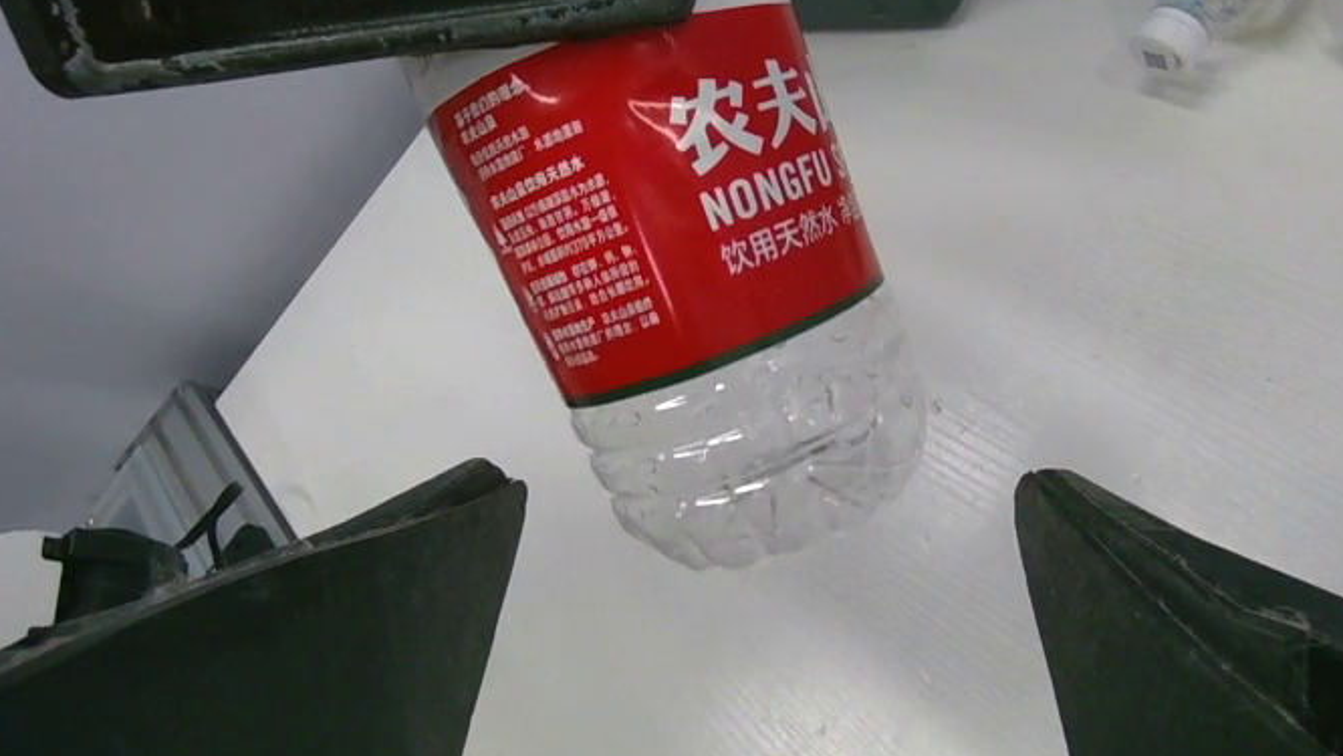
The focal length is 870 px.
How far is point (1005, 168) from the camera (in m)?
0.438
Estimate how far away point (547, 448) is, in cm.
50.7
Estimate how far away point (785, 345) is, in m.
0.136
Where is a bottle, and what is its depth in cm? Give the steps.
Position in the image: (640, 150)
Opposite edges: (603, 39), (816, 536)
Size in the image = √((816 − 603)² + (536 − 39)²) = 541 px
True size ≈ 8.4 cm
Depth = focal length × true size / size in the image = 870 × 8.4 / 541 = 13.5 cm
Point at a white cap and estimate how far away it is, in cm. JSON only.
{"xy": [1168, 43], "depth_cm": 37.7}
